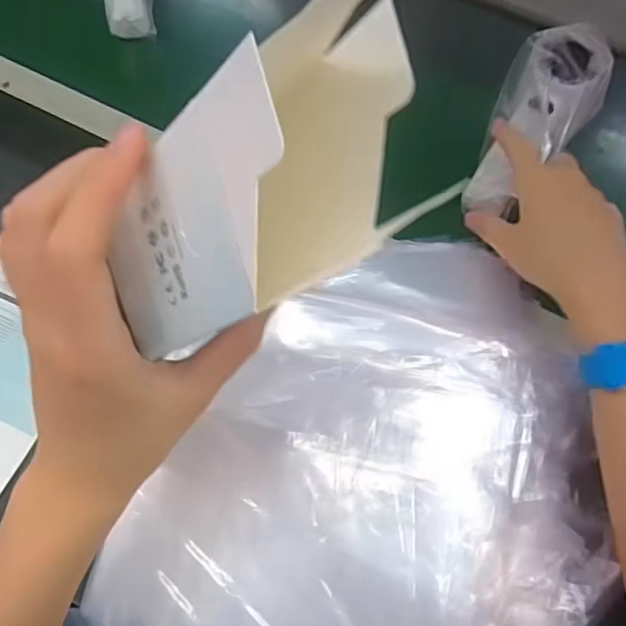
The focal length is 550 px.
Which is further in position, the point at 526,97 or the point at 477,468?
the point at 526,97

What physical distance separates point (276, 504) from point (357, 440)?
0.209ft

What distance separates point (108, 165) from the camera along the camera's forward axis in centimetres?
17.2

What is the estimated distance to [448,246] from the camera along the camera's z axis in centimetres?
44.5

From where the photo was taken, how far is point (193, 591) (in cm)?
31.0

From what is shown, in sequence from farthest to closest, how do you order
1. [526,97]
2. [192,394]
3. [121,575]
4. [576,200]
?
[526,97], [576,200], [121,575], [192,394]

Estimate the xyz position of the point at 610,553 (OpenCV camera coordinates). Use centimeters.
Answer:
(17.1, 14.0, 30.6)

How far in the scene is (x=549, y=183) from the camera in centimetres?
39.0

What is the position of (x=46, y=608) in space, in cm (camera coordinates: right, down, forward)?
(-11.5, 12.7, 21.6)

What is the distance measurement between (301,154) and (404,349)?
0.750ft

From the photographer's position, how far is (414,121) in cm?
71.6

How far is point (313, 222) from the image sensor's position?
0.585ft

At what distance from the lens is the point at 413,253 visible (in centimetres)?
44.2

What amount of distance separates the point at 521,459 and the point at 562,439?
4.0 cm

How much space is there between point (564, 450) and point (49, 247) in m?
0.325

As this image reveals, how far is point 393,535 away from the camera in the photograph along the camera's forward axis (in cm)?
31.0

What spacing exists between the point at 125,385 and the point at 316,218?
0.306 feet

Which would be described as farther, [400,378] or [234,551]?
[400,378]

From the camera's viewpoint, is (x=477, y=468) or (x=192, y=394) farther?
(x=477, y=468)

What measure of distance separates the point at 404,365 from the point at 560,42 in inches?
11.41

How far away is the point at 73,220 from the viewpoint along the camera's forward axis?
0.172 m

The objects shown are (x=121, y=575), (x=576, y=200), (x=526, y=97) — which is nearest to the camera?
(x=121, y=575)

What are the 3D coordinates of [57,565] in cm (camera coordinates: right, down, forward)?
(-11.1, 11.0, 22.1)
